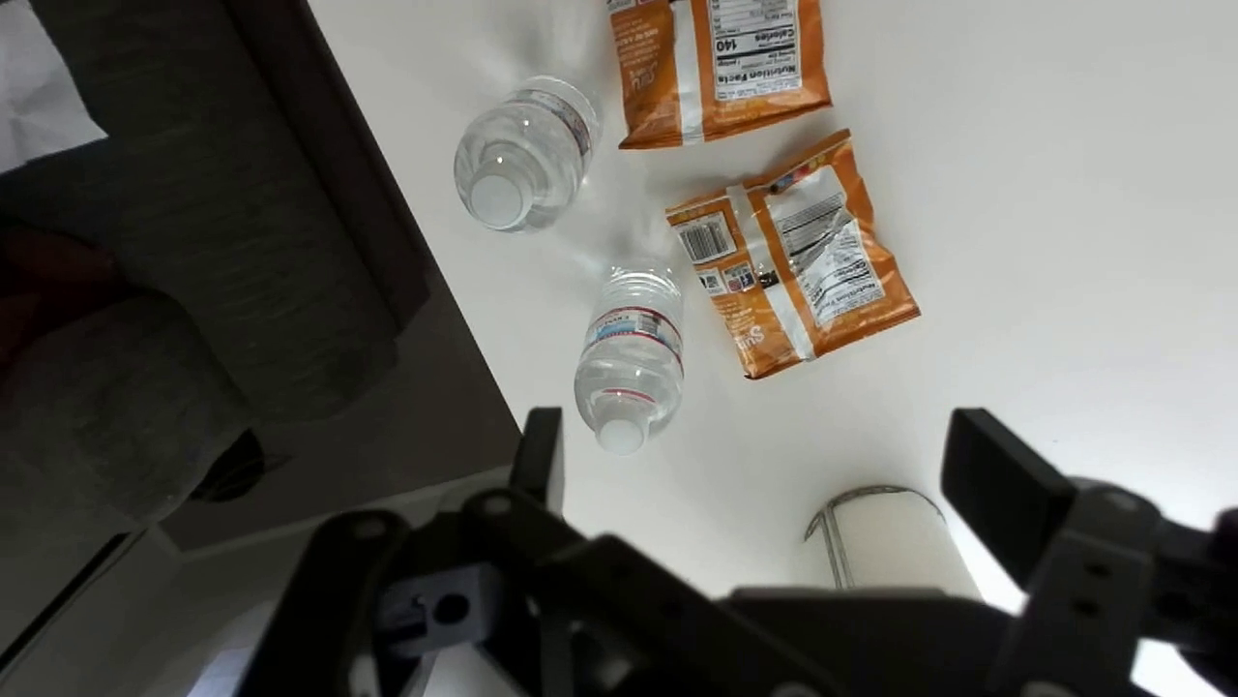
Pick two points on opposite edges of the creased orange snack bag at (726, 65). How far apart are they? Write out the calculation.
Actual size ~ 12.6 cm
Edge pixels: (621, 75), (823, 57)
Size in the image = sqrt((823 - 621)**2 + (75 - 57)**2) = 203 px
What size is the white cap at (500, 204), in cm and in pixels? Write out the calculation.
Actual size ~ 2.5 cm
Edge pixels: (476, 180), (518, 222)
Size in the image = sqrt((518 - 476)**2 + (222 - 180)**2) = 59 px
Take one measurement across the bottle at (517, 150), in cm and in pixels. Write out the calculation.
Actual size ~ 5.9 cm
Edge pixels: (467, 128), (581, 179)
Size in the image = sqrt((581 - 467)**2 + (179 - 128)**2) = 125 px
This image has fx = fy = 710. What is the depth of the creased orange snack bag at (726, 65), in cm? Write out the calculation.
Depth = focal length * actual size / size in the image = 710 * 12.6 / 203 = 44.1 cm
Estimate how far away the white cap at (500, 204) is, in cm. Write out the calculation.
Depth = focal length * actual size / size in the image = 710 * 2.5 / 59 = 30.1 cm
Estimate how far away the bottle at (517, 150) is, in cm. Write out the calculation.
Depth = focal length * actual size / size in the image = 710 * 5.9 / 125 = 33.5 cm
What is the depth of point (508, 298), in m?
0.55
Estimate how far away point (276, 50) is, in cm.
94.8
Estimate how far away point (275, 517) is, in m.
1.70
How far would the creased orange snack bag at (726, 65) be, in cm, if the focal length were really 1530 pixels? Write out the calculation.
Depth = focal length * actual size / size in the image = 1530 * 12.6 / 203 = 95.0 cm
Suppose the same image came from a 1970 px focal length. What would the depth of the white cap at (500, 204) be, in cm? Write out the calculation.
Depth = focal length * actual size / size in the image = 1970 * 2.5 / 59 = 83.5 cm
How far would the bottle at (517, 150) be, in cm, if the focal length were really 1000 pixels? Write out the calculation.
Depth = focal length * actual size / size in the image = 1000 * 5.9 / 125 = 47.2 cm
